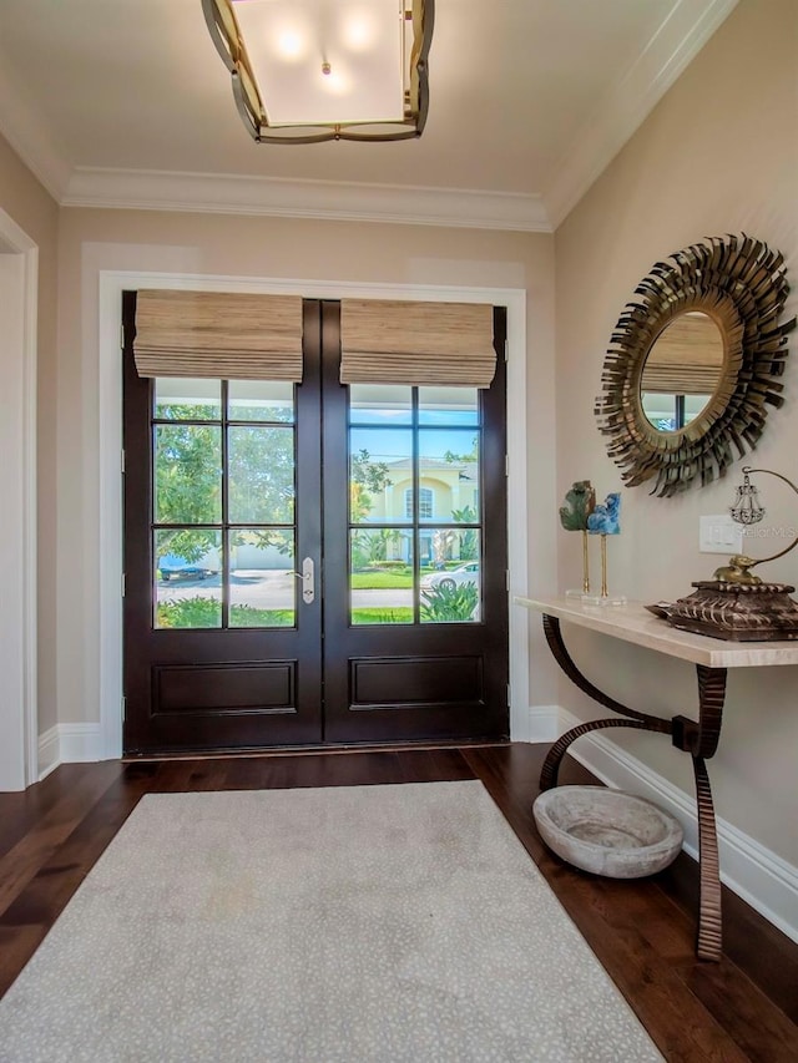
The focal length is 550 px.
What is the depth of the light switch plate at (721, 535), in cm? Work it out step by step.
Endpoints: (698, 535), (743, 535)
True size: about 14.5 cm
Size in the image = 743 - 698 = 45 px
Depth = focal length * true size / size in the image = 550 * 14.5 / 45 = 177.2 cm
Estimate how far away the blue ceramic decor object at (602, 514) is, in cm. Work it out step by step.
Endpoints: (609, 493), (609, 535)
True size: about 16.1 cm
Size in the image = 535 - 493 = 42 px
Depth = focal length * true size / size in the image = 550 * 16.1 / 42 = 210.8 cm
